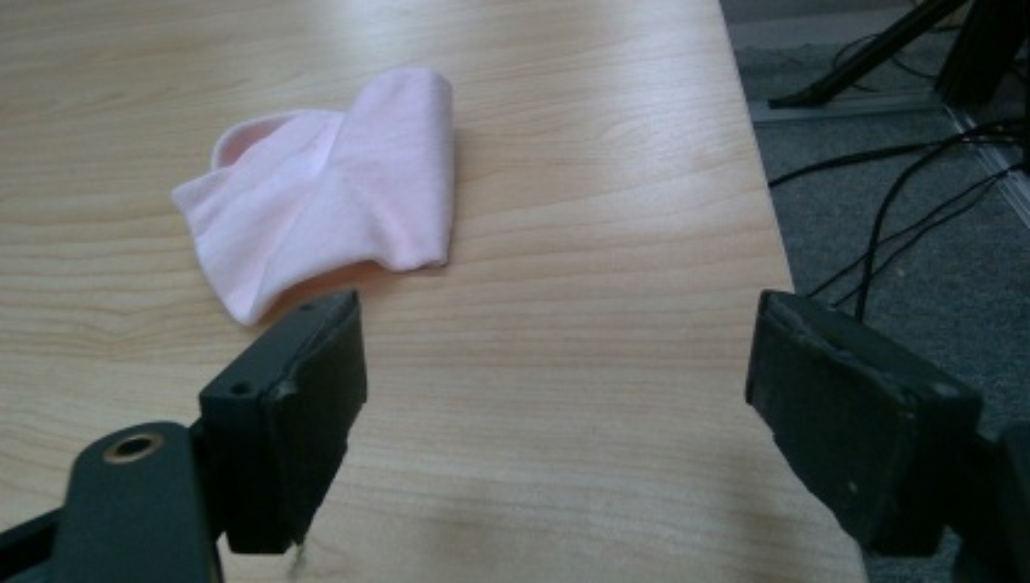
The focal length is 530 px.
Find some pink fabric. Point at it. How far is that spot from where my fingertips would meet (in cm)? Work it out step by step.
Where the fingertips would meet: pixel (555, 321), depth: about 11.2 cm
Pink fabric: pixel (324, 195), depth: about 17.5 cm
Forward = object depth - fingertip depth = 17.5 - 11.2 = 6.3 cm
Right of the fingertips: about -7.2 cm
Down from the fingertips: about -3.8 cm
Distance = sqrt(forward^2 + right^2 + down^2) = sqrt(6.3^2 + (-7.2)^2 + (-3.8)^2) = 10.3 cm
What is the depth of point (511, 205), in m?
0.182
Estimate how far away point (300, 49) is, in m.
0.307
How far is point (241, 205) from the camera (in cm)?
18.4
